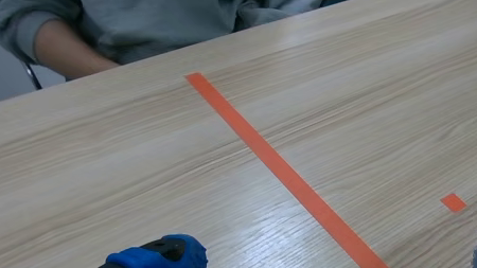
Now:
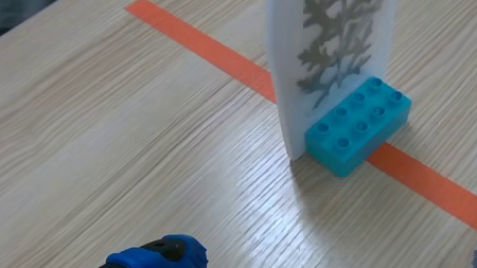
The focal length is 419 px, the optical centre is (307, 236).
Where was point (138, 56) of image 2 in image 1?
[183, 108]
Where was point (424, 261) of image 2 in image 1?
out of view
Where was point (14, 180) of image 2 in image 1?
[75, 164]
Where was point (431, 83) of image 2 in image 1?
[370, 174]
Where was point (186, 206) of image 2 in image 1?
[182, 208]
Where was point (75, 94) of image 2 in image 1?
[134, 122]
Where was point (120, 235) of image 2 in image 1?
[133, 215]
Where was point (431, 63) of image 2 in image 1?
[375, 162]
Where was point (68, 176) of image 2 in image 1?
[112, 171]
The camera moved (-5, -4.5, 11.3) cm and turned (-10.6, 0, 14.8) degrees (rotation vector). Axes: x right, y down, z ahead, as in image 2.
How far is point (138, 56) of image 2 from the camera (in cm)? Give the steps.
Same point in image 1: (183, 108)
Lens distortion: small
Corrected for the turn = (183, 108) rotated by (10.6, 0, -14.8) degrees = (133, 58)
Parallax in x = 133 - 138 = -5 px, too small to triangulate
Depth ≈ 31.7 cm
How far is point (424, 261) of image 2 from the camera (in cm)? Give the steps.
Same point in image 1: out of view, so can't triangulate
Depth ≈ 22.8 cm
